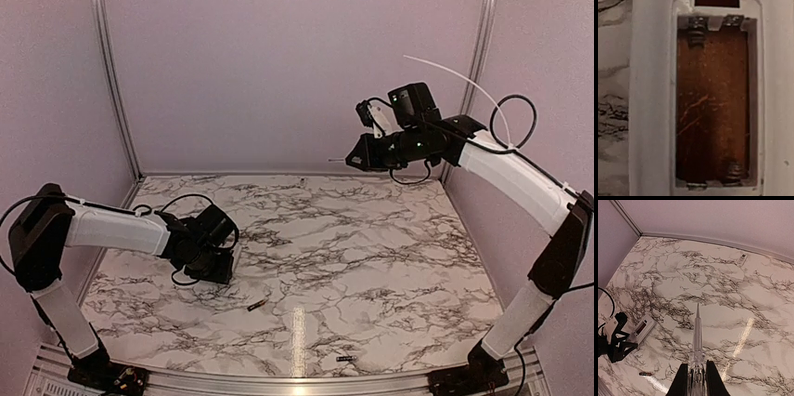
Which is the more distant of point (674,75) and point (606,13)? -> point (606,13)
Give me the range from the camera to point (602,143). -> about 11.5 cm
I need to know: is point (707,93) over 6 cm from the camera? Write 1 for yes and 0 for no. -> 1
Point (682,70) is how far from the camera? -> about 9.0 cm
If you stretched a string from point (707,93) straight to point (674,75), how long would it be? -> about 1.1 cm
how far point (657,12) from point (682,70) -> about 1.8 cm
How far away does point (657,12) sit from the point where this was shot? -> about 8.7 cm
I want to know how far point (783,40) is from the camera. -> about 8.7 cm
